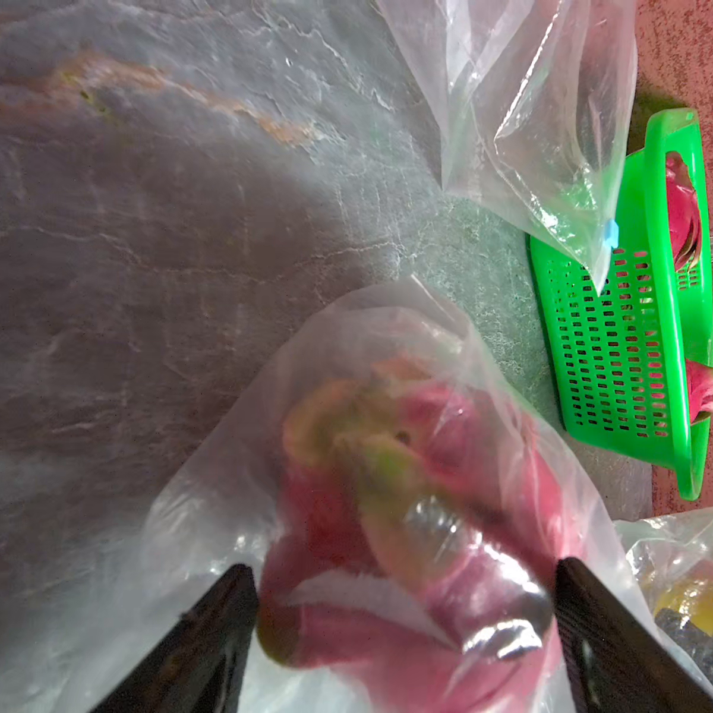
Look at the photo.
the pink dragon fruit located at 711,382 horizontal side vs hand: Right
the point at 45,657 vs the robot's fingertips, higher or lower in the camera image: Lower
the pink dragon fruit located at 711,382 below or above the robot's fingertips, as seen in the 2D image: Above
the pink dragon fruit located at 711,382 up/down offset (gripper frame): Down 8 cm
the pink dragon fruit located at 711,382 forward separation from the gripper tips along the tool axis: 21 cm
